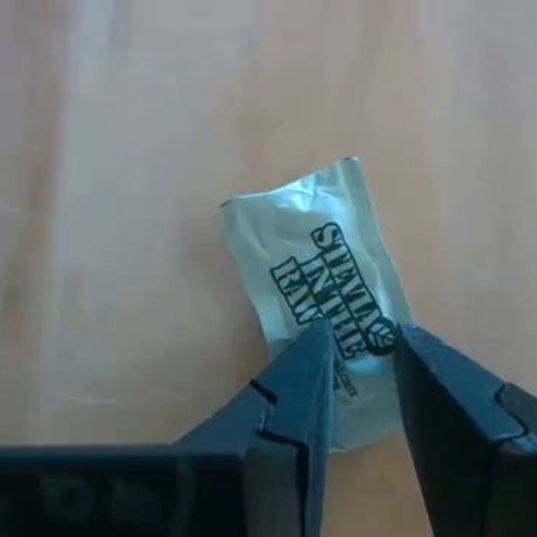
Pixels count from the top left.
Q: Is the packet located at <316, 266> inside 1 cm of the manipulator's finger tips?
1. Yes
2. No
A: 2
